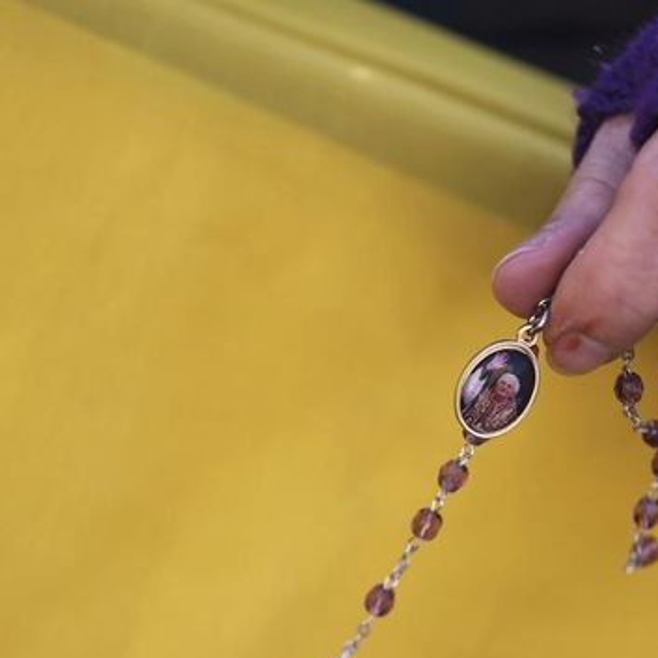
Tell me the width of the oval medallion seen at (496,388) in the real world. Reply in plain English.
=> Around 1.6 centimetres, I'd say.
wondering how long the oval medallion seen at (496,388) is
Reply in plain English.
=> Around 2.2 centimetres, longest side.
